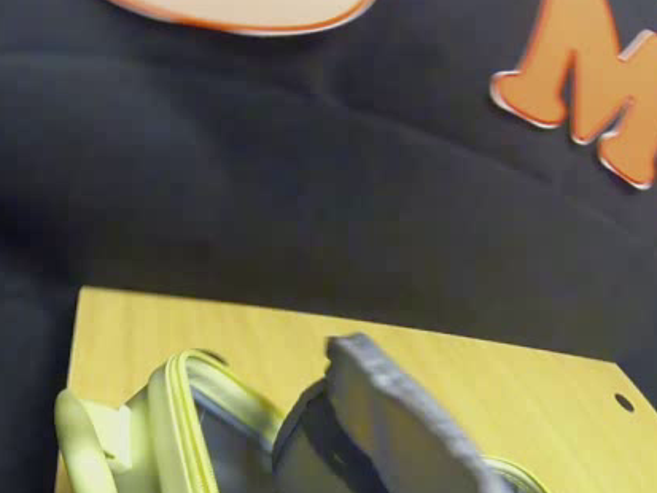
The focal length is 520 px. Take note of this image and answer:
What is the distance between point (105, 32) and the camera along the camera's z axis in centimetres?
38.9

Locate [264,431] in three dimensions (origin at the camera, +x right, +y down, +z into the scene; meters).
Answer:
(-0.028, 0.101, 0.230)

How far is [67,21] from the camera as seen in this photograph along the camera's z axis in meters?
0.369

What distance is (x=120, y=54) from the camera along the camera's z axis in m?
0.406

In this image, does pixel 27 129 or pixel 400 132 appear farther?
pixel 400 132

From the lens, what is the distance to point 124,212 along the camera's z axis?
0.501 metres

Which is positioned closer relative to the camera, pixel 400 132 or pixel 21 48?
pixel 21 48

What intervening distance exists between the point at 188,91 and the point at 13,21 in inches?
6.88

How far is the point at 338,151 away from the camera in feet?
1.829

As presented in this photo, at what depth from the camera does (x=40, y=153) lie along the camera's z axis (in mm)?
430

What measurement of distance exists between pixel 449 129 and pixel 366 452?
0.494 metres

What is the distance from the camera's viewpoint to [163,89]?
1.452ft

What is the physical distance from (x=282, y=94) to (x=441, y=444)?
1.369 ft

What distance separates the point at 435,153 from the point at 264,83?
0.744 ft

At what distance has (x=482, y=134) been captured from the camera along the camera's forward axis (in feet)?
1.997

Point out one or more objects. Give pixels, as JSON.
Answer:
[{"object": "wooden table", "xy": [533, 393]}]

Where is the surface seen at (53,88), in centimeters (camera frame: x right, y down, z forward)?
(-22.6, -17.8, 39.9)
